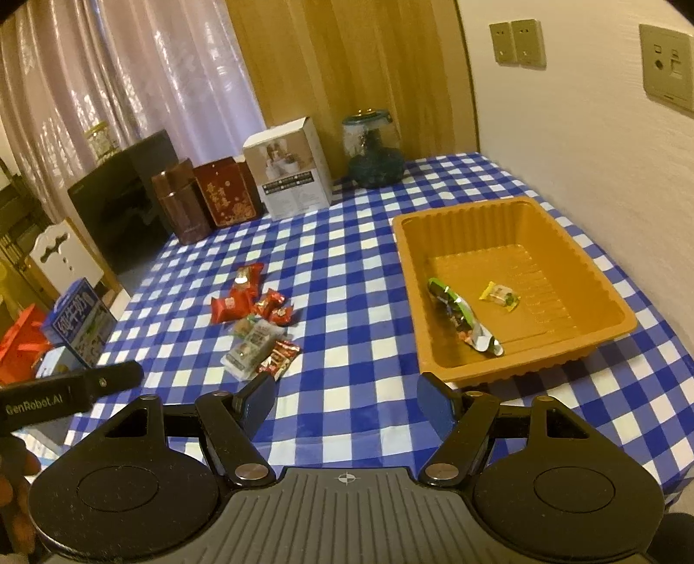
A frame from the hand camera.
Between the surface at (272, 551) and the surface at (312, 305), the more distant from the lens is the surface at (312, 305).
Straight-line distance, the surface at (193, 84) to the surface at (272, 551): 175.0 cm.
Measured in 3D, the distance from the surface at (282, 132) to the surface at (297, 377) is 46.5 cm.
The range from the camera to the surface at (297, 377) is 35.7 cm.
Between the surface at (282, 132) and the surface at (193, 84), the one more in the foreground is the surface at (282, 132).
The depth of the surface at (288, 213) is 67.4 cm.
Judging by eye, the surface at (519, 120) is 49.4 cm from the camera.
The surface at (519, 120) and the surface at (288, 213) sit about 52.1 cm from each other.
